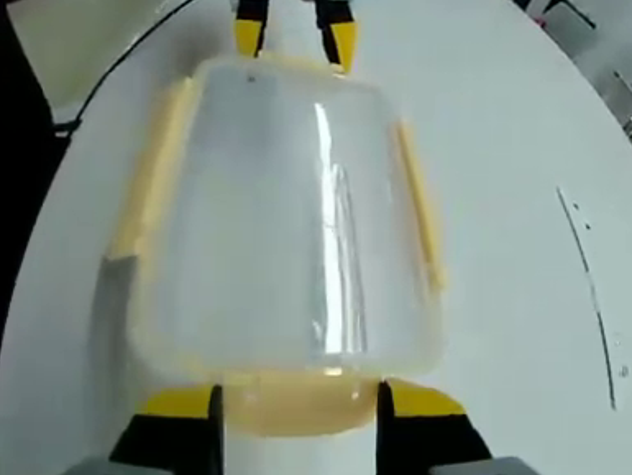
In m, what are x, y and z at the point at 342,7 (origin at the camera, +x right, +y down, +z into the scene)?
(0.023, -0.177, 0.225)

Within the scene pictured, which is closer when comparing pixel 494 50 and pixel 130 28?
pixel 494 50

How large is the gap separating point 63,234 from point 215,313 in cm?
13.6

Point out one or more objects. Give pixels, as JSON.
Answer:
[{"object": "black cable", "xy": [123, 56]}]

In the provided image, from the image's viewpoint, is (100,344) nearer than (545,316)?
Yes

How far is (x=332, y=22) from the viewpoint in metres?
0.225

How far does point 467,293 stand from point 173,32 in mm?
450

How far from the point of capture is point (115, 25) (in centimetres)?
155.3

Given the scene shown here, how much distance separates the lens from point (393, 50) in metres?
0.451

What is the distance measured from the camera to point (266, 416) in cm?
11.7

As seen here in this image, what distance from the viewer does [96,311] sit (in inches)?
7.61

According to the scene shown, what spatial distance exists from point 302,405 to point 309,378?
1.1 centimetres

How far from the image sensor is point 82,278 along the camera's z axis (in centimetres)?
20.1

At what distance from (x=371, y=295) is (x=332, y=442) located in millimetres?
108

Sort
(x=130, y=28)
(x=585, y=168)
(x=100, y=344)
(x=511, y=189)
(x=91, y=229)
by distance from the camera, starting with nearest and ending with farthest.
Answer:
(x=100, y=344) < (x=91, y=229) < (x=511, y=189) < (x=585, y=168) < (x=130, y=28)

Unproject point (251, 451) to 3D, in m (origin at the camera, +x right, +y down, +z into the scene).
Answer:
(-0.037, 0.129, 0.178)

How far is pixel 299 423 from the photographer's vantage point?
0.119 meters

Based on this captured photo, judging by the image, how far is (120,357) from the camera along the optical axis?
0.606 ft
